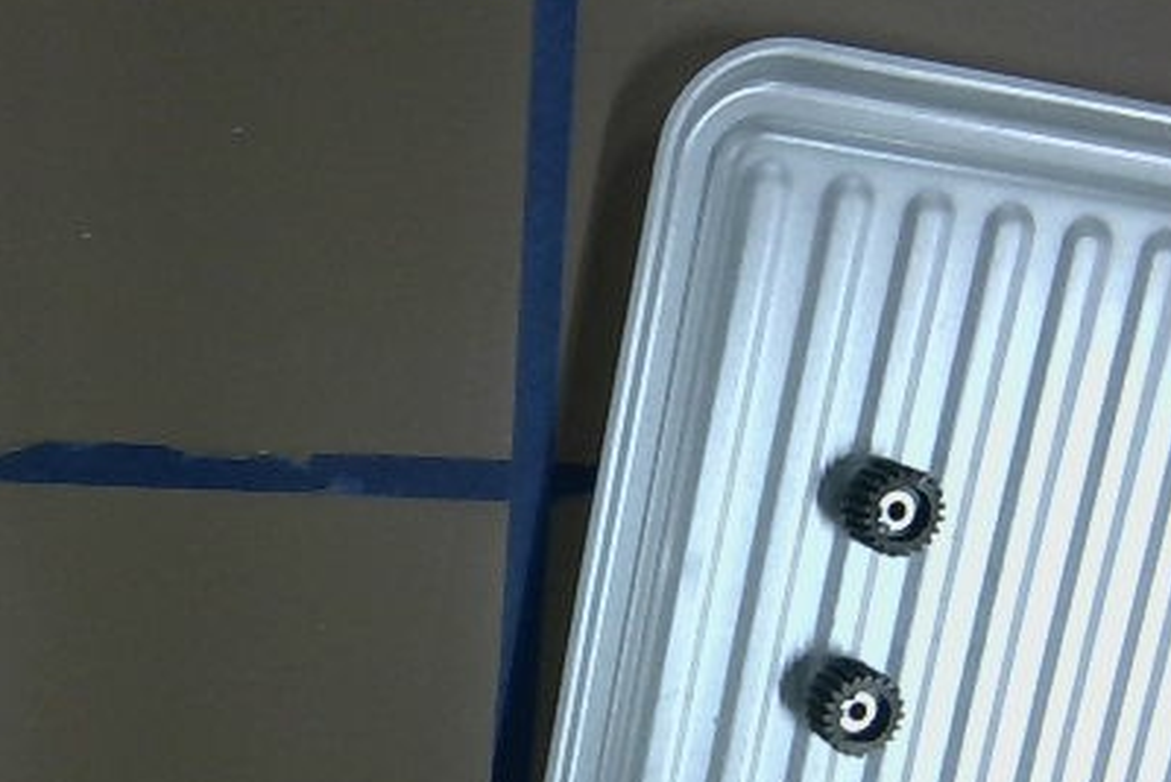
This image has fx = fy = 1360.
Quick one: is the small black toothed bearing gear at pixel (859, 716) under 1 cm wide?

no

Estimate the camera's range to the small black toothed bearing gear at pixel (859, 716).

33.0 cm

